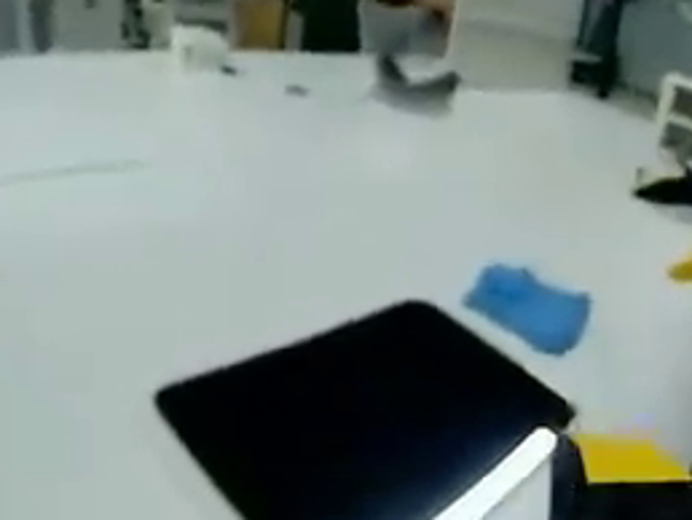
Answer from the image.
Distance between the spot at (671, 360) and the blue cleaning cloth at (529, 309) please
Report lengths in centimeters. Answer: I'd say 14.9 cm.
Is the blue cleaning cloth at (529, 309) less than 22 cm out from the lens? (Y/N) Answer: N
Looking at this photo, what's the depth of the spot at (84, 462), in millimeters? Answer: About 243 mm from the camera.
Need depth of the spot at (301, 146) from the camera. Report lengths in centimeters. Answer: The camera is 73.3 cm from the spot at (301, 146).
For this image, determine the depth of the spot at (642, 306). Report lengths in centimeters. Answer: Around 51.8 cm.
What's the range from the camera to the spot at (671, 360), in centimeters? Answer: About 43.9 cm from the camera.
